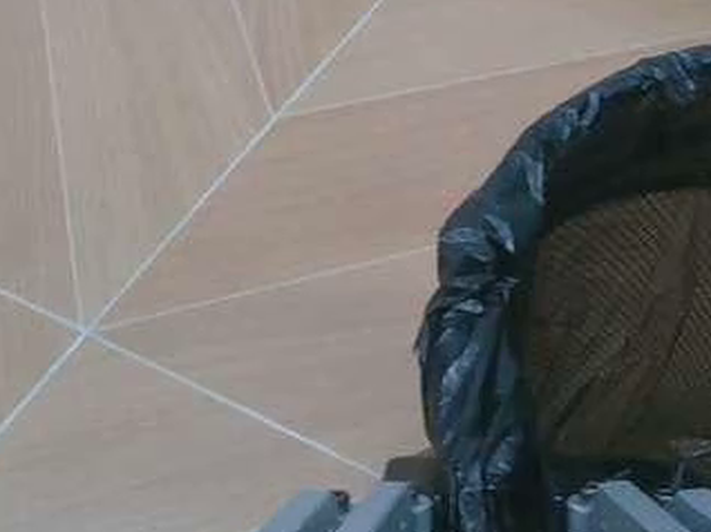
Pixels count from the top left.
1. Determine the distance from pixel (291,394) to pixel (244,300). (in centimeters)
approximately 7.0 cm
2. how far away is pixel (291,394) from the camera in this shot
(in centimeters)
approximately 48.5 cm
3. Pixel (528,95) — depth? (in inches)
approximately 24.6 in
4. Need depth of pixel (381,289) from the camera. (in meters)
approximately 0.526 m
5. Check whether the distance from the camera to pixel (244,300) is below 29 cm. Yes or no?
no
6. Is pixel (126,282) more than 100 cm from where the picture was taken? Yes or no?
no
